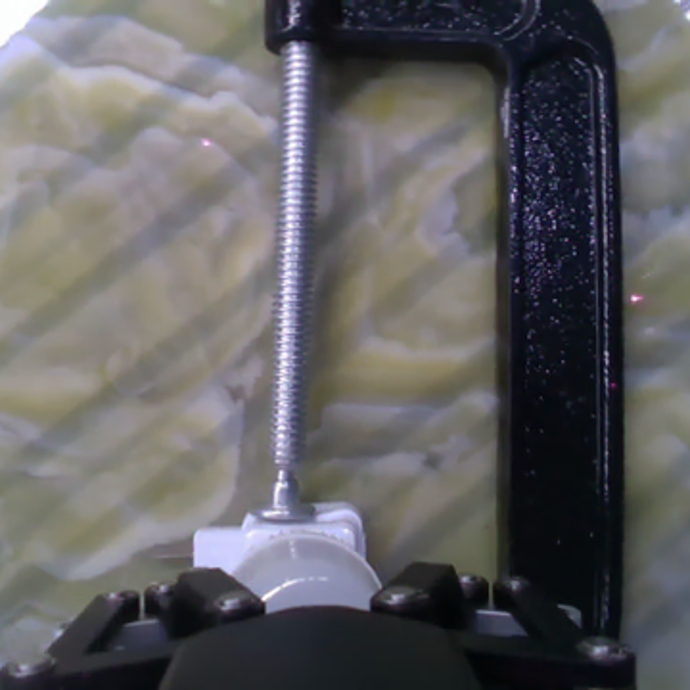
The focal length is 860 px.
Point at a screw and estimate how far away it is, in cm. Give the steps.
Location: (296, 211)
Edge pixels: (286, 518), (292, 43)
Size in pixels = sqrt((292 - 286)^2 + (518 - 43)^2) = 475 px
True size: about 17.5 cm
Depth = focal length * true size / size in pixels = 860 * 17.5 / 475 = 31.7 cm
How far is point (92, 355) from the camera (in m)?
0.341
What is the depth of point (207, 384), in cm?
34.1
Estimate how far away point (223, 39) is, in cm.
34.6
